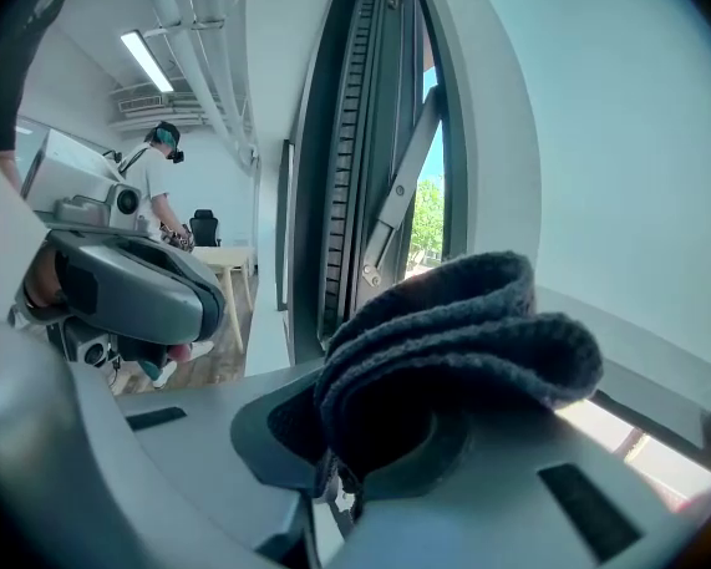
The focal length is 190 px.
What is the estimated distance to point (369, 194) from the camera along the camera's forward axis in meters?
0.161

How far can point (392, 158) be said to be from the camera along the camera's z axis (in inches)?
6.85

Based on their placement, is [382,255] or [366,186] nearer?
[366,186]

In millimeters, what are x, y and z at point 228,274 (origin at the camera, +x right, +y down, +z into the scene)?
(-990, -65, 1315)

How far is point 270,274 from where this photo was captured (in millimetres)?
2263

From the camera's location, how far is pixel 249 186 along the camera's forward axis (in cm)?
252.8

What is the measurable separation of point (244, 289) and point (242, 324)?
0.629m

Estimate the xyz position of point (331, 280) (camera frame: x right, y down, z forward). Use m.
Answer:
(-0.023, -0.004, 0.180)

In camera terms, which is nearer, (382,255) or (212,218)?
(382,255)

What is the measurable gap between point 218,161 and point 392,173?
3.316 m

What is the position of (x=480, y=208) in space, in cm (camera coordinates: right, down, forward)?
(15.4, -9.2, 19.4)

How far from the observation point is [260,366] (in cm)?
116.6

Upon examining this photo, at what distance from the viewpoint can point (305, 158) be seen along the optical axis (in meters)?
0.158

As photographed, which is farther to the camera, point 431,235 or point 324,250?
point 431,235

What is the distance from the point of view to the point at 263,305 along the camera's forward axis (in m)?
1.877

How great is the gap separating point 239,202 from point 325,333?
3223 millimetres

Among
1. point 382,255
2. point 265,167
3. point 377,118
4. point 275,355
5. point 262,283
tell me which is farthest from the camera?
point 262,283

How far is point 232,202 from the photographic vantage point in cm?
247.7

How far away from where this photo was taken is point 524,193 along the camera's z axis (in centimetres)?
14.2

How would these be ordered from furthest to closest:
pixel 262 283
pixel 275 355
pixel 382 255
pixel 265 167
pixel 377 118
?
pixel 262 283, pixel 265 167, pixel 275 355, pixel 382 255, pixel 377 118

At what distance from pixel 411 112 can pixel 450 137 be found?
5.8cm

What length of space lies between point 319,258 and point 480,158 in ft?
0.737

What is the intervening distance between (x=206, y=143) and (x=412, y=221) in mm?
3404
